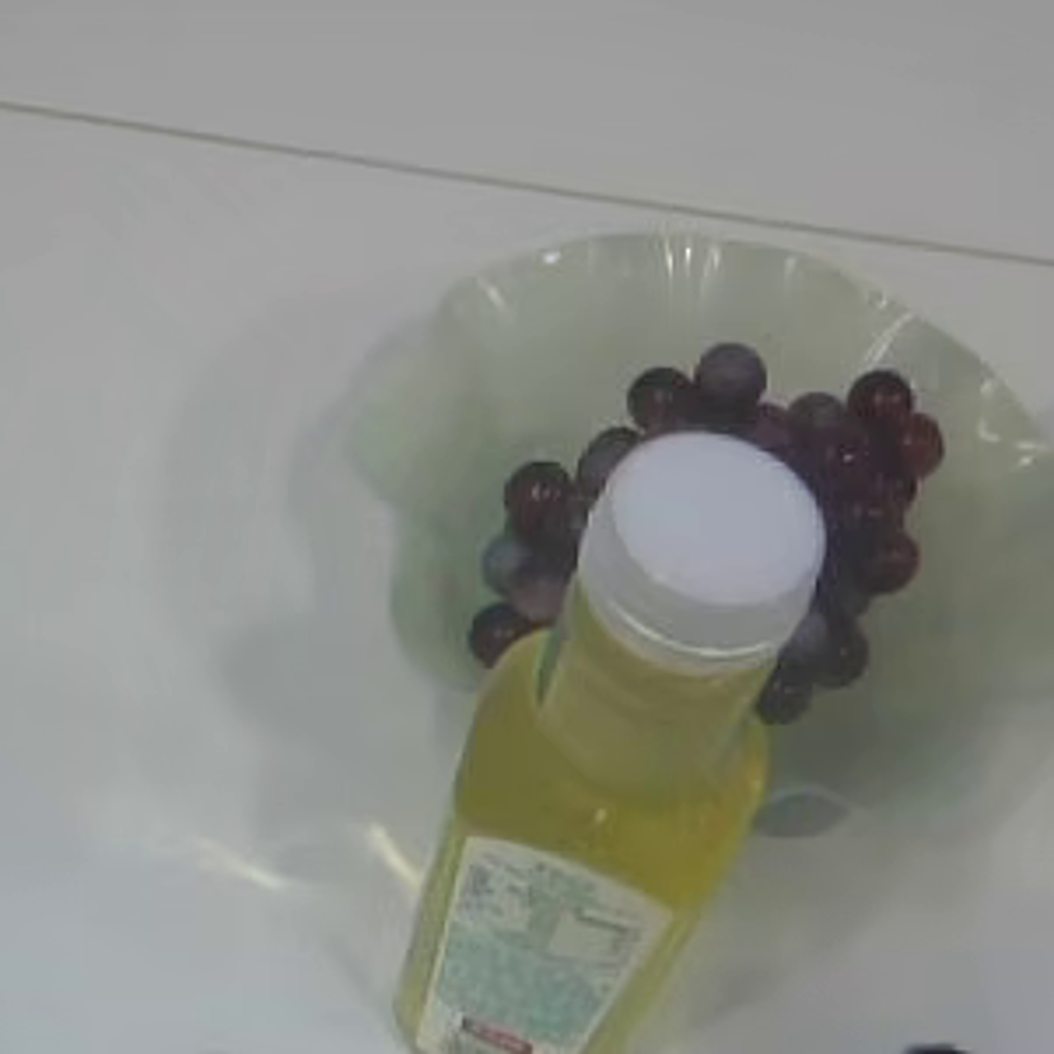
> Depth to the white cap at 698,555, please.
About 0.288 metres.
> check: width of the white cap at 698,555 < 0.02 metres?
Nope.
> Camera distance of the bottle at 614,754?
About 0.322 metres.
